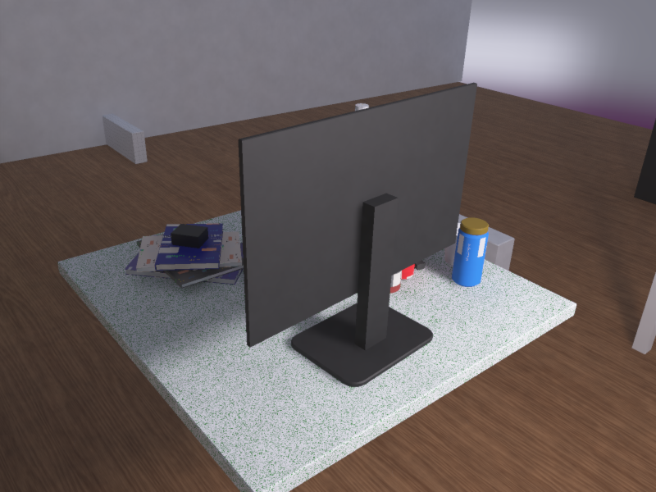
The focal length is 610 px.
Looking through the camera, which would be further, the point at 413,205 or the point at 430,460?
the point at 430,460

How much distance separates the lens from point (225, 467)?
2.797 ft

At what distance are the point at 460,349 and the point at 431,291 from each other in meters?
0.195

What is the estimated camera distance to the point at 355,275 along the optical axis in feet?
3.296

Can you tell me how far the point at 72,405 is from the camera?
2042mm

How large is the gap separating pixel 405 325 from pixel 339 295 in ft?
0.639

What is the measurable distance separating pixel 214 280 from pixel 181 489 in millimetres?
818

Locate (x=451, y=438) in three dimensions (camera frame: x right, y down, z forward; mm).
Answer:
(394, 614, 1957)

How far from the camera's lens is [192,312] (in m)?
1.164

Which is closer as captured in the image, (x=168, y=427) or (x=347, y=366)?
(x=347, y=366)

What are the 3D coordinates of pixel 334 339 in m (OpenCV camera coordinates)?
(0.011, 0.166, 1.081)

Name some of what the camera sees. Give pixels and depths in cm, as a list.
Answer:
- box [189, 235]: 128.2 cm
- book [190, 255]: 126.4 cm
- jar [470, 252]: 122.9 cm
- monitor [348, 225]: 94.4 cm

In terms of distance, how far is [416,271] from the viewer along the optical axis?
52.22 inches

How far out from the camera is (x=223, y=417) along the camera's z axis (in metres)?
0.918

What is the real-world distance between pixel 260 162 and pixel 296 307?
0.252m

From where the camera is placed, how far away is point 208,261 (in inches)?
49.02

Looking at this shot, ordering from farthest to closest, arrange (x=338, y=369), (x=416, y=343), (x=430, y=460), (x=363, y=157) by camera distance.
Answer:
(x=430, y=460)
(x=416, y=343)
(x=338, y=369)
(x=363, y=157)

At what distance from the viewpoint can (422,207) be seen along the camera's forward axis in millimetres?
1073
